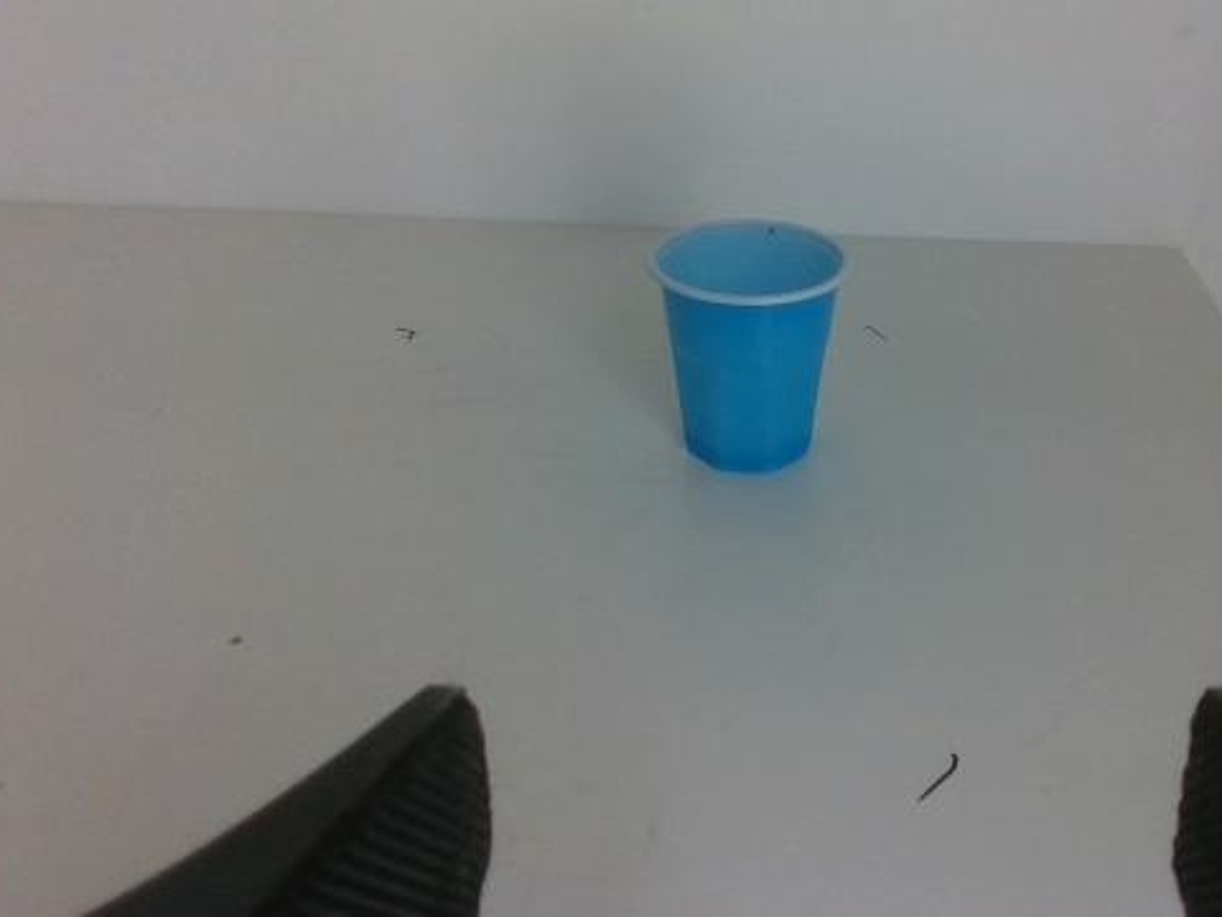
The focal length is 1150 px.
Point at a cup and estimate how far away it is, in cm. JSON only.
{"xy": [749, 345], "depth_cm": 39.1}
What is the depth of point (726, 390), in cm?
40.5
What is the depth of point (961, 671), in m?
0.351
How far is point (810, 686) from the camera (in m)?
0.343
